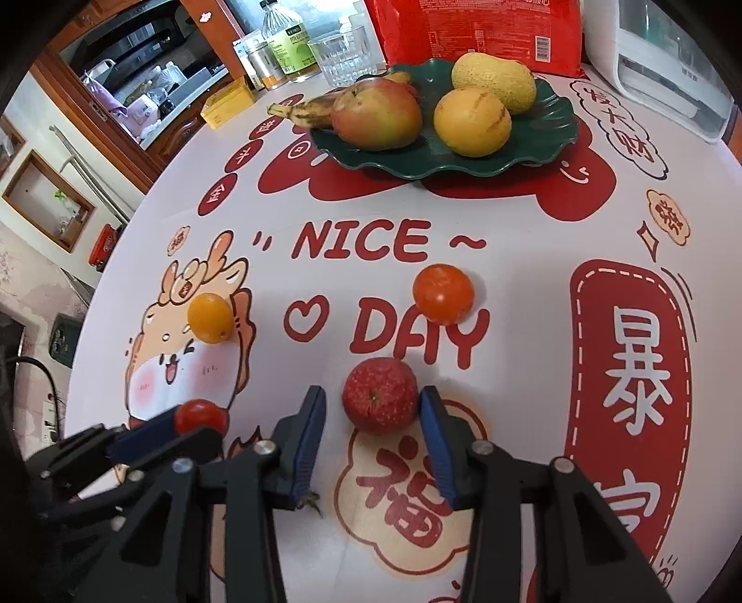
big red-green apple position in the image	x=378, y=114
smooth yellow round tomato position in the image	x=210, y=318
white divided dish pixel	Can't see any white divided dish
the small speckled red apple measured width	31 mm
the round worktop at x=510, y=223 camera range	149 mm
